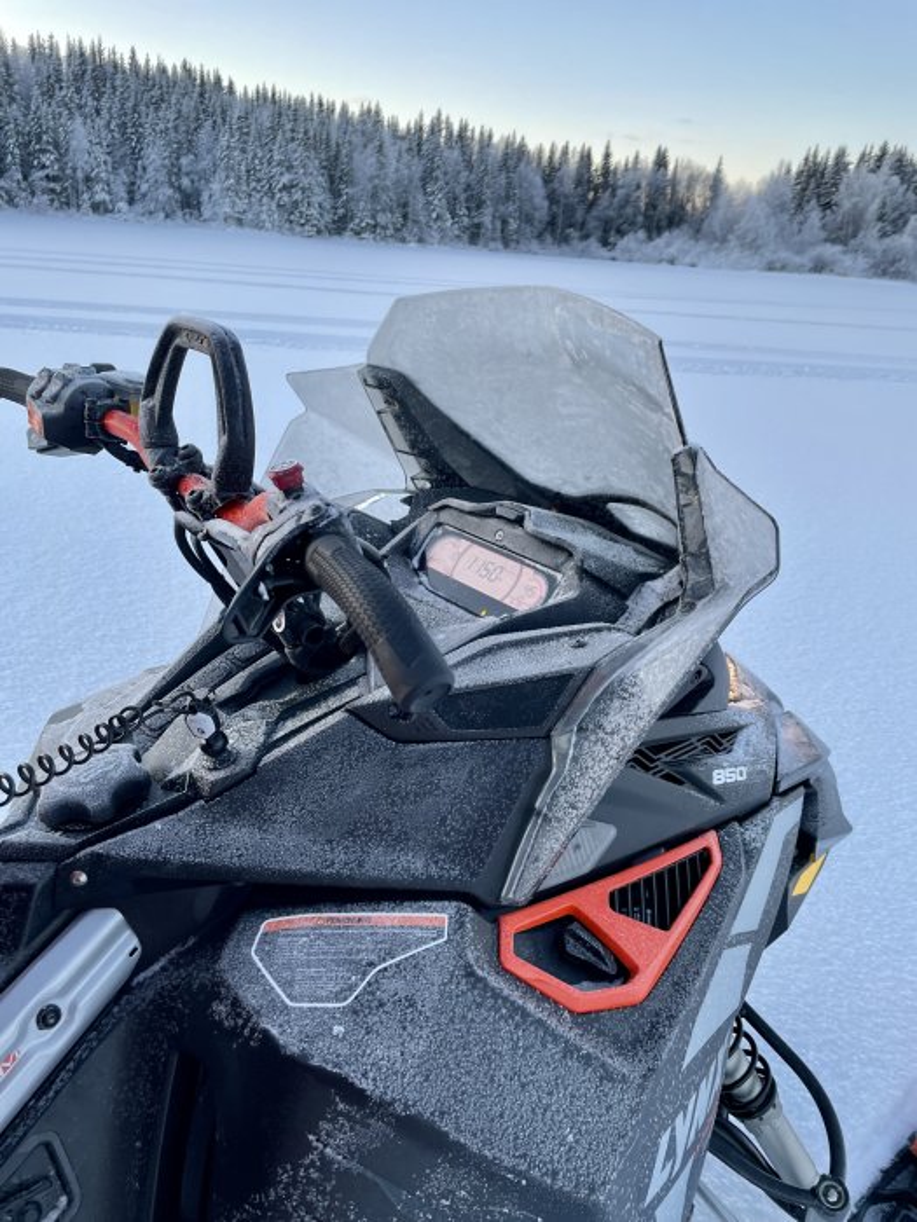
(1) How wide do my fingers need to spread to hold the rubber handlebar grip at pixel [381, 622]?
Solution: 0.035 m
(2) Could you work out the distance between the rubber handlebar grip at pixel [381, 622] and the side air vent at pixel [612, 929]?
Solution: 0.320 m
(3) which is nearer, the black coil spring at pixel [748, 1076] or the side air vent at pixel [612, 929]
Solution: the side air vent
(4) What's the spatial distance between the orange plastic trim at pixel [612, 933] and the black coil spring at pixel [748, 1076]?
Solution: 0.363 m
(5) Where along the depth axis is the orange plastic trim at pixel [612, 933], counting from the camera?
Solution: 1.022 m
